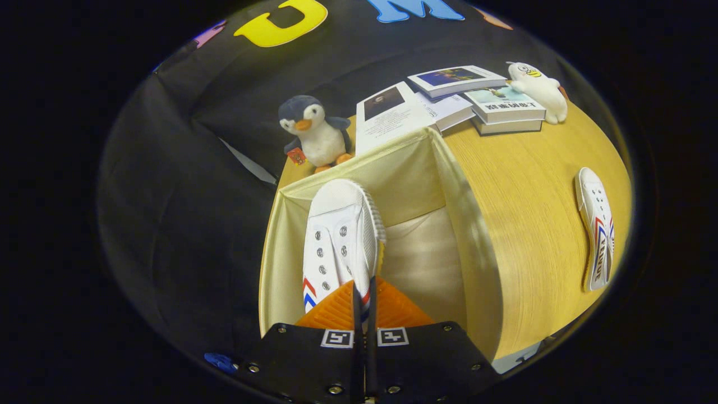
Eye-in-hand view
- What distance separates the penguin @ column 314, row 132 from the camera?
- 37.3 cm
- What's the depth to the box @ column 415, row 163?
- 18.4 cm
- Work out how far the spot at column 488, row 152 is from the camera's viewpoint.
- 27.8 cm
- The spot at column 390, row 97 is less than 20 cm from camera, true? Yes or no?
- No
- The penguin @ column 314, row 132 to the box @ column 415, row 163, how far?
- 29.1 cm
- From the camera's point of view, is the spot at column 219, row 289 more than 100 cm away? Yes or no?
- No
